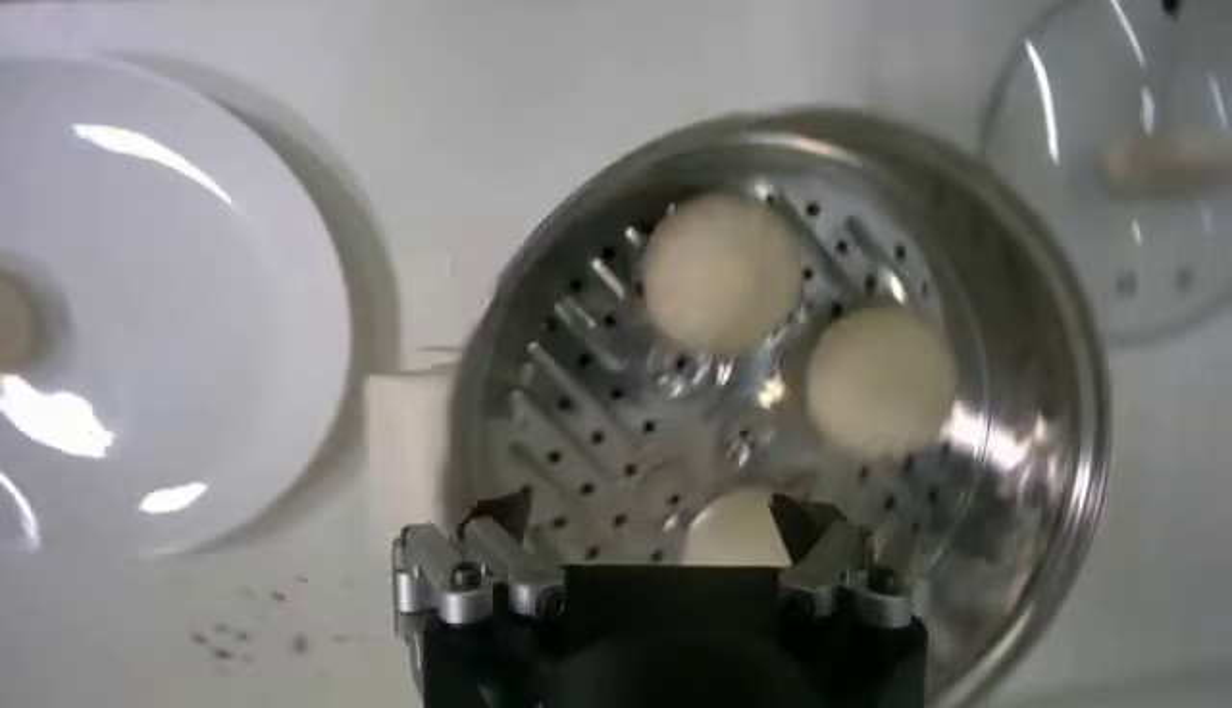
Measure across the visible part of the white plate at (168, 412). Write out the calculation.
Physical size: about 31.0 cm
Edge pixels: (176, 85), (176, 551)
Size in the image = 551 - 85 = 466 px
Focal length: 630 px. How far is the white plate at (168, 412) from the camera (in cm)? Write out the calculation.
Depth = focal length * physical size / size in the image = 630 * 31.0 / 466 = 41.9 cm
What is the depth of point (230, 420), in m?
0.44
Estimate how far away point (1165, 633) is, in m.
0.58
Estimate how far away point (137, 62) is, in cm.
40.1
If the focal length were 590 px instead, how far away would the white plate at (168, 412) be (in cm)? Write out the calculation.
Depth = focal length * physical size / size in the image = 590 * 31.0 / 466 = 39.2 cm
